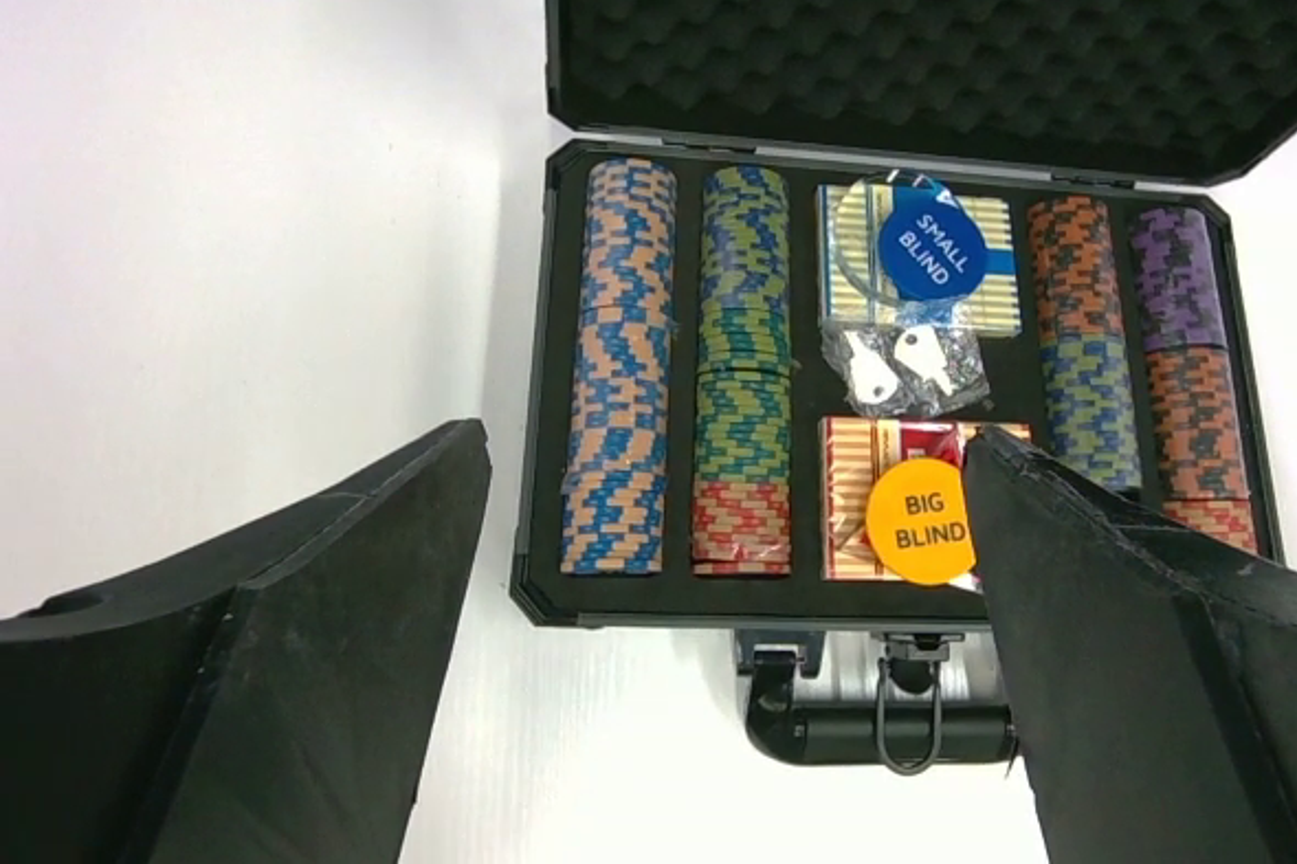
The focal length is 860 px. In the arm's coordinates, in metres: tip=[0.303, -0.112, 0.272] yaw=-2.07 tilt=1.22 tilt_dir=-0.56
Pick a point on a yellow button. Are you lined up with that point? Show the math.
Yellow button: at (915, 513)
Going straight down, the gripper lands at: (646, 552)
Offset right in the picture ≈ 0.103 m
Offset up in the picture ≈ 0.016 m
Picture right, in the arm's axes = (cos(yaw), sin(yaw)) = (cos(-2.07), sin(-2.07)) = (-0.479, -0.878)
Picture up, in the arm's axes = (-sin(yaw), cos(yaw)) = (0.878, -0.479)
Move = offset right × picture right + offset up × picture up = 0.103 × (-0.479, -0.878) + 0.016 × (0.878, -0.479) = (-0.035, -0.098) m
Goal = tip + move = (0.303, -0.112) + (-0.035, -0.098) = (0.268, -0.210) m
Length of the move = √((-0.035)² + (-0.098)²) = 0.104 m
Lined up (within 0.02 m)? 0.104 ≥ 0.02, so no
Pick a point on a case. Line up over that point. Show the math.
Case: at (1027, 5)
Going straight down, the gripper lands at: (646, 552)
Offset right in the picture ≈ 0.142 m
Offset up in the picture ≈ 0.210 m
Picture right, in the arm's axes = (cos(yaw), sin(yaw)) = (cos(-2.07), sin(-2.07)) = (-0.479, -0.878)
Picture up, in the arm's axes = (-sin(yaw), cos(yaw)) = (0.878, -0.479)
Move = offset right × picture right + offset up × picture up = 0.142 × (-0.479, -0.878) + 0.210 × (0.878, -0.479) = (0.116, -0.225) m
Goal = tip + move = (0.303, -0.112) + (0.116, -0.225) = (0.419, -0.337) m
Length of the move = √(0.116² + (-0.225)²) = 0.253 m
Lined up before moving (within 0.02 m)? 0.253 ≥ 0.02, so no
